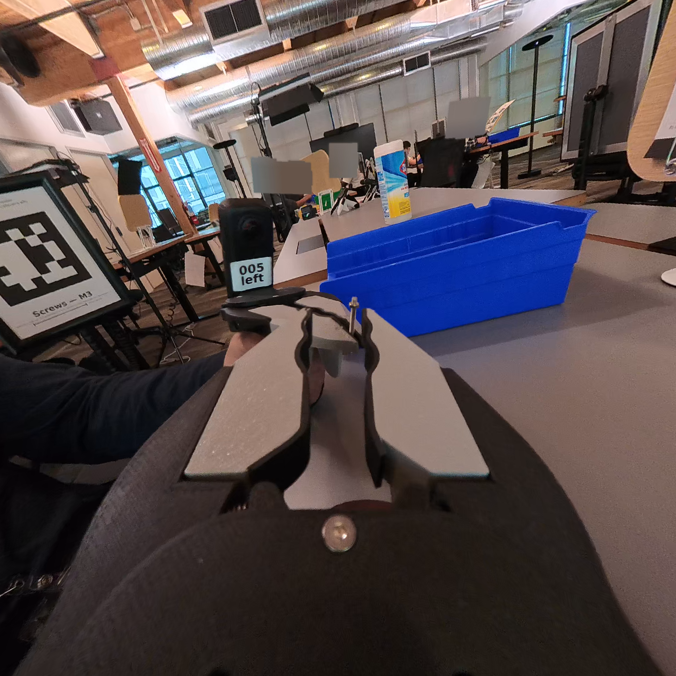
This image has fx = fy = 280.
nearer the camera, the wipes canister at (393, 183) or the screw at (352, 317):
The screw.
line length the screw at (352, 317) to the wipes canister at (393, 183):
0.809 meters.
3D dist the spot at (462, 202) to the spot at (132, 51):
5.177 meters.
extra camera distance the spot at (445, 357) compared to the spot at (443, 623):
0.267 meters.
